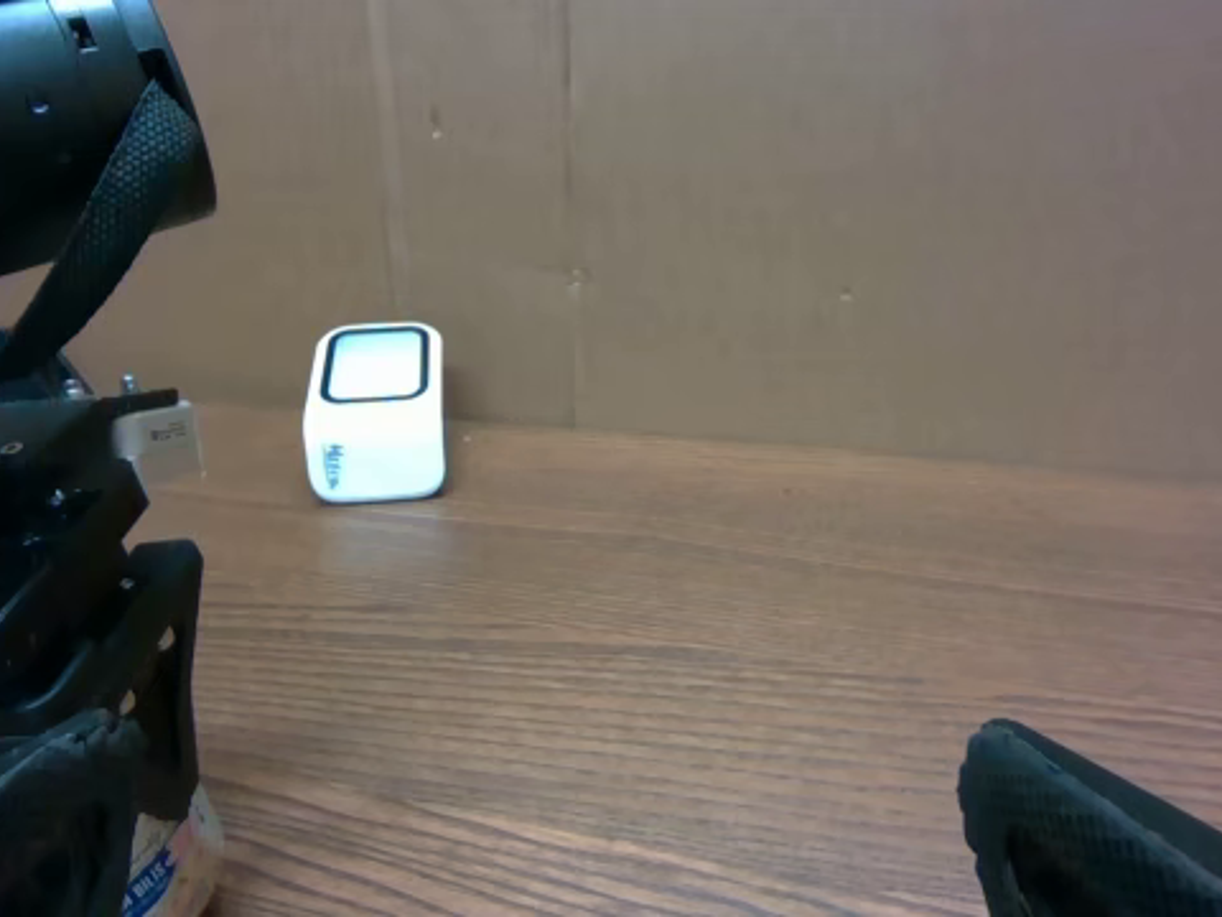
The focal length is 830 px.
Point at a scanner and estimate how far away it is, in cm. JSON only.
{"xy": [378, 413], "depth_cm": 53.4}
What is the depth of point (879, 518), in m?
0.521
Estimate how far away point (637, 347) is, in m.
0.622
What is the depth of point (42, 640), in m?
0.181
